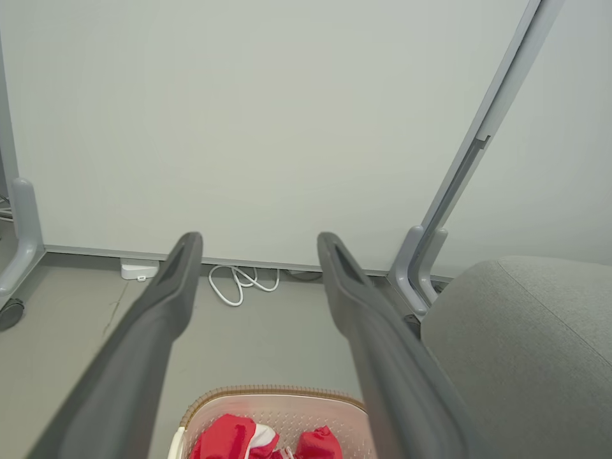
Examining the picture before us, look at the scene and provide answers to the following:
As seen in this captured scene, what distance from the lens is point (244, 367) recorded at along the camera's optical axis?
25.04 inches

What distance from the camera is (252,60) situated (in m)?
0.564

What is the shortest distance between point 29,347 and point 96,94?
49.4cm

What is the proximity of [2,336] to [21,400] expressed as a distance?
15.5 centimetres

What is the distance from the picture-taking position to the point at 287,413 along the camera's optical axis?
47.0 cm

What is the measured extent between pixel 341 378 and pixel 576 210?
2.815 feet

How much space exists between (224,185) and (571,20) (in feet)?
2.662

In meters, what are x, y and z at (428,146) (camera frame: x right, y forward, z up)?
(0.286, 0.752, 0.195)

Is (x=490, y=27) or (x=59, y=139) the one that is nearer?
(x=59, y=139)

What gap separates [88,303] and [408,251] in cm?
82.8

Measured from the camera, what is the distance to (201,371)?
1.969ft

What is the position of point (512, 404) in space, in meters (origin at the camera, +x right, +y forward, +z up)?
(0.299, 0.478, -0.254)

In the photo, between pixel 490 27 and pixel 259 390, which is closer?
pixel 259 390

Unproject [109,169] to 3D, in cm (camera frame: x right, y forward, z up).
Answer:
(-40.6, 60.2, 12.4)

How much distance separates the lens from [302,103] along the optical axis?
629 millimetres

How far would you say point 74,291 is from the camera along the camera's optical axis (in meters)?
0.660

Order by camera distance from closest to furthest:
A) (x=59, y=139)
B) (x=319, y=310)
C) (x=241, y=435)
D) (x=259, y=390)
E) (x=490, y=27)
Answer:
(x=241, y=435) → (x=259, y=390) → (x=59, y=139) → (x=490, y=27) → (x=319, y=310)

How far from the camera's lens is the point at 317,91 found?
0.624 meters

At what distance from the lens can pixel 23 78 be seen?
1.573ft

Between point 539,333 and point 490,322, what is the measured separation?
72 millimetres

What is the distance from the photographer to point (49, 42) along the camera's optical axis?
0.464 m

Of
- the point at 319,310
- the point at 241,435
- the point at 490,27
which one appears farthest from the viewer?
the point at 319,310

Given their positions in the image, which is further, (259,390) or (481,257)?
(481,257)
